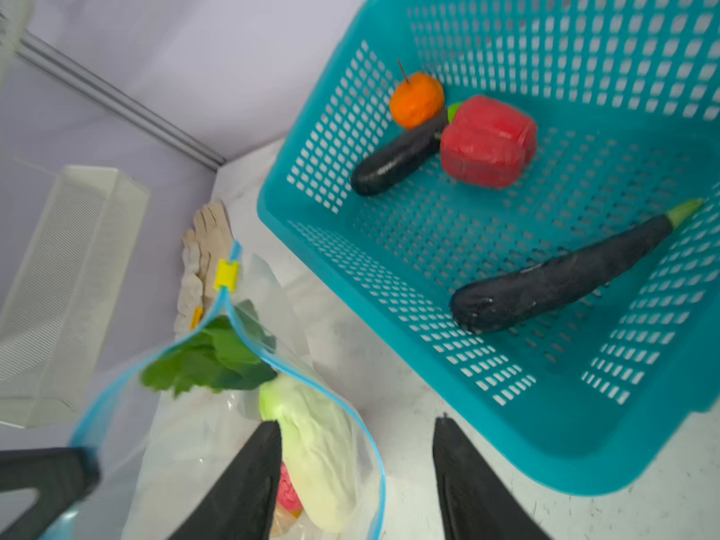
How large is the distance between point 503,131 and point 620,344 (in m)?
0.162

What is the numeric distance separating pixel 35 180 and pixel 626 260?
73.3cm

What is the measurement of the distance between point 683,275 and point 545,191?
0.123 metres

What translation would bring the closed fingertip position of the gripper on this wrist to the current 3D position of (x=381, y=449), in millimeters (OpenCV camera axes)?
(23, 111, 196)

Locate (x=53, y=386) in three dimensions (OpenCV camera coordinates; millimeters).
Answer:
(-385, 137, 375)

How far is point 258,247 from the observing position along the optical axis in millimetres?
498

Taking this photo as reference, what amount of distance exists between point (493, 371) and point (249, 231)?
1.464 ft

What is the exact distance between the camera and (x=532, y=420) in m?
0.161

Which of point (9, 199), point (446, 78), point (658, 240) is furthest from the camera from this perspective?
point (9, 199)

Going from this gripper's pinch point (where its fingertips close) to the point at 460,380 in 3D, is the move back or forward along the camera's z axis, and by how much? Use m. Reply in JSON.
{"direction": "forward", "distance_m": 0.073}

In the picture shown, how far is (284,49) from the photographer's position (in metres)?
0.416

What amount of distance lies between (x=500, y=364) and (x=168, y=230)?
655 millimetres

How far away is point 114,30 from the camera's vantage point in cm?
42.5

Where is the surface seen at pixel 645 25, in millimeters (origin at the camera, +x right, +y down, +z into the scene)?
(177, -143, 189)

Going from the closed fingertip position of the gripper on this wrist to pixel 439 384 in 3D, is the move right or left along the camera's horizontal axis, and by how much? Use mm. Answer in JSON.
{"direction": "right", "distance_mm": 48}

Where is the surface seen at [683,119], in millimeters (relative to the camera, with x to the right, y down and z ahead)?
(225, -99, 213)

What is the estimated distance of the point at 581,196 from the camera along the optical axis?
24.7 centimetres

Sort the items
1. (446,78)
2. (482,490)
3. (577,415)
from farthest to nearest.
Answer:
(446,78), (577,415), (482,490)

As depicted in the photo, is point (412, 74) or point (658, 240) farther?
point (412, 74)

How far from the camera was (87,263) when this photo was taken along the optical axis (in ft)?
1.292

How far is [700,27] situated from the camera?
17.4 centimetres

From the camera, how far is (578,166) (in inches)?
10.01

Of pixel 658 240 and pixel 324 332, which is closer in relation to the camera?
pixel 658 240

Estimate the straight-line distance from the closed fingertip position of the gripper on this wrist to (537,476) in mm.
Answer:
99

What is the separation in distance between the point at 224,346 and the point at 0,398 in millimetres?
520

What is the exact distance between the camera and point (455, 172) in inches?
11.24
